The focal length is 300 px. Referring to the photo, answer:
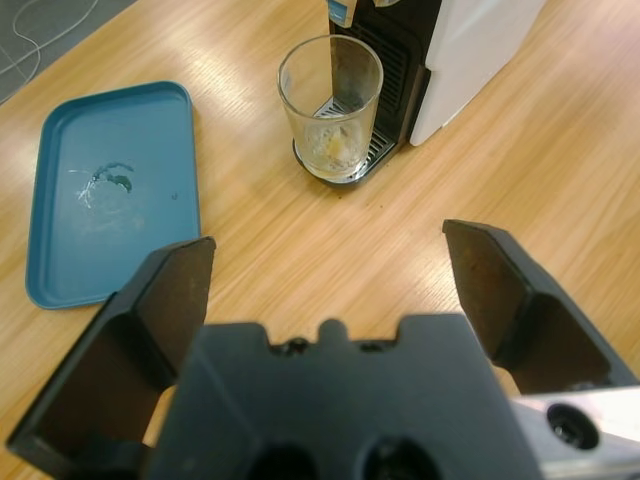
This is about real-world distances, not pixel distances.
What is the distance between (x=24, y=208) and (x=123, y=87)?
0.552ft

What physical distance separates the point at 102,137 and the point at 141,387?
36.0cm

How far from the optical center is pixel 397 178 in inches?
11.83

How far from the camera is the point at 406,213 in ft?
0.955

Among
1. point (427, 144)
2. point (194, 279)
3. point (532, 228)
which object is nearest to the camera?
point (194, 279)

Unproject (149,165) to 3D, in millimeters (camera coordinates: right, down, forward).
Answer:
(-188, -99, 314)

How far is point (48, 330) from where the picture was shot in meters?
0.275

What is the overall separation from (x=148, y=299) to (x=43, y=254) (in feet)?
1.052

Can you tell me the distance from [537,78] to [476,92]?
0.256 ft

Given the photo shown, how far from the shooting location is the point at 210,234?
294mm

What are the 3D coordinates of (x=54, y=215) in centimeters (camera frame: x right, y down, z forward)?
(-28.3, -4.6, 30.4)

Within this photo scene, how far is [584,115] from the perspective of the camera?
1.015ft

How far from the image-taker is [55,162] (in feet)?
1.047

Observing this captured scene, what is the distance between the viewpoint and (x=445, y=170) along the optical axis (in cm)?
30.0

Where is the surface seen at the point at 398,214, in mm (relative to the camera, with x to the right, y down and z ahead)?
(70, -44, 291)

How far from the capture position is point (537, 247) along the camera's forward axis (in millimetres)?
276

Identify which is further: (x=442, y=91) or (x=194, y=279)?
(x=442, y=91)

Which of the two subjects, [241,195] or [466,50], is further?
[241,195]

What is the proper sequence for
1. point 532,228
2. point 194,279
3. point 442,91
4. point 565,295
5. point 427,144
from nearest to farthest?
point 565,295 < point 194,279 < point 442,91 < point 532,228 < point 427,144

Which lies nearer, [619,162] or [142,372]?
[142,372]

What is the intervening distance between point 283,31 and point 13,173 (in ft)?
1.142

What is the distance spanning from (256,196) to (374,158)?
0.403 ft

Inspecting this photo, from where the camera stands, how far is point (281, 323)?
0.884 feet
